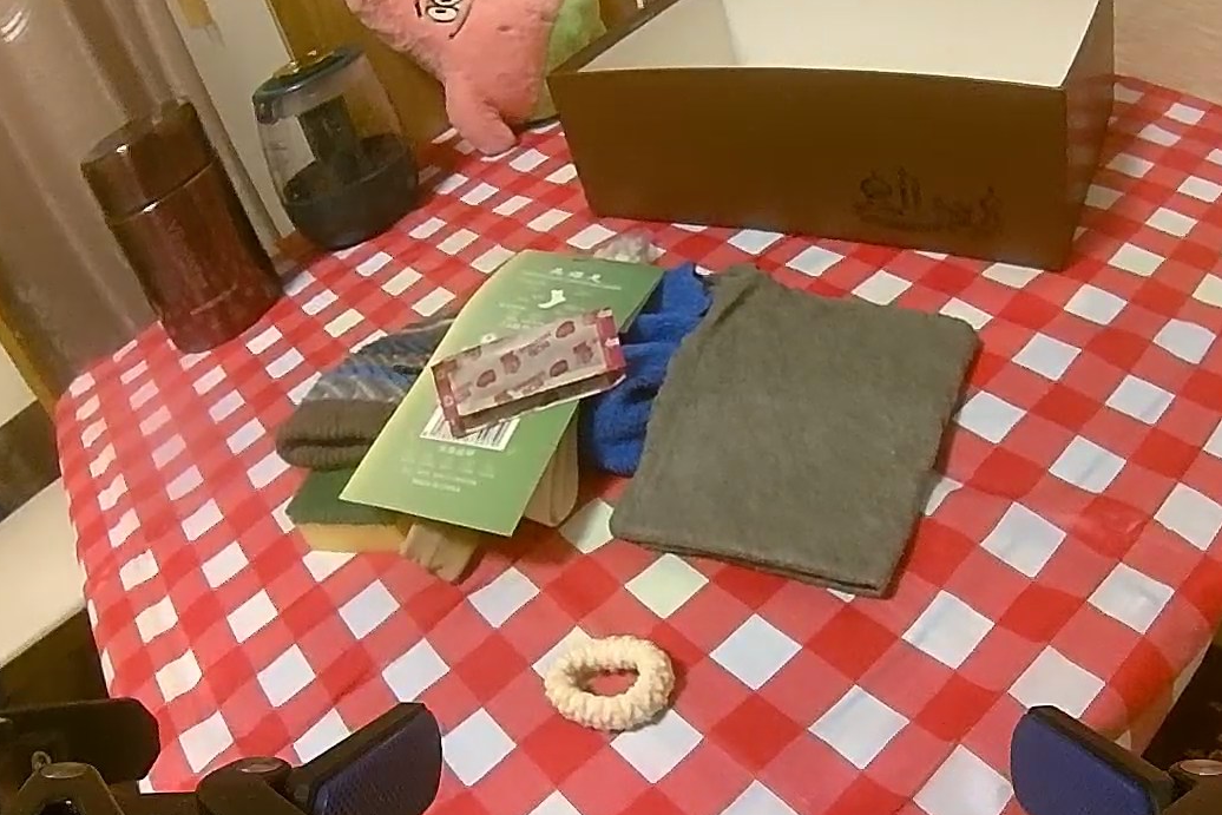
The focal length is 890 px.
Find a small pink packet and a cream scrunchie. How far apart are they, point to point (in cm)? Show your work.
Small pink packet: pixel (566, 360), depth ≈ 40.7 cm
Cream scrunchie: pixel (580, 663), depth ≈ 35.1 cm
Gap across the image ≈ 13.3 cm
Depth gap = 40.7 − 35.1 = 5.6 cm
Distance = √(gap across the image² + depth gap²) = √(13.3² + 5.6²) = 14.4 cm
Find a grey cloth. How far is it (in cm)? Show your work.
Location: (796, 428)
Edges: (664, 386), (929, 476)
Apparent size = √((929 − 664)² + (476 − 386)²) = 280 px
Actual size ≈ 13.4 cm
Depth = focal length × actual size ÷ apparent size = 890 × 13.4 ÷ 280 = 42.6 cm
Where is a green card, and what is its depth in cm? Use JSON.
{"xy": [481, 477], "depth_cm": 39.2}
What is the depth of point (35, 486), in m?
1.245
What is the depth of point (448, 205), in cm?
69.9
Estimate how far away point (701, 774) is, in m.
0.320
